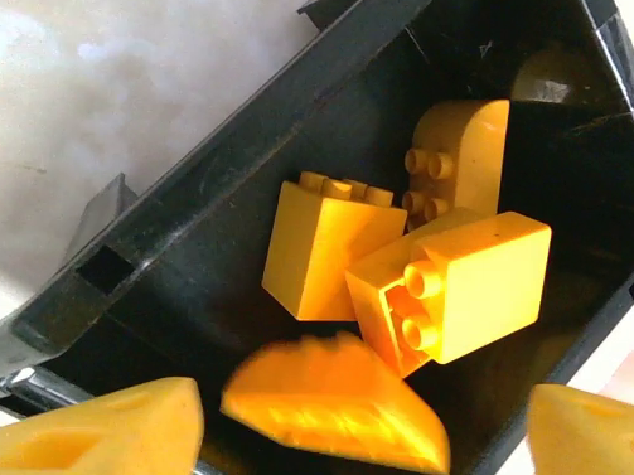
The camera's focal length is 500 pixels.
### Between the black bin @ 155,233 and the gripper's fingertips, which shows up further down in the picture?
The gripper's fingertips are further down in the picture.

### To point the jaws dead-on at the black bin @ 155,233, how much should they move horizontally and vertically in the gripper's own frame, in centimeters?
In the end effector's frame, pointing the fingers straight at the black bin @ 155,233 calls for a shift of 3.9 cm to the left and 3.0 cm up.

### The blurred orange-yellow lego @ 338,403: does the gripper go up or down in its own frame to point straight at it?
To aim directly at the blurred orange-yellow lego @ 338,403, the end effector must shift, in its own frame, down.

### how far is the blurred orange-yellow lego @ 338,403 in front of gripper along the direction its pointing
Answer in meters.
Approximately 0.030 m.

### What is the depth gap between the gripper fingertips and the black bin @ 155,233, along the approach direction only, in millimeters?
12 mm forward.

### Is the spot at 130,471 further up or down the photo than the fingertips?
In the photo, the spot at 130,471 appears further down.

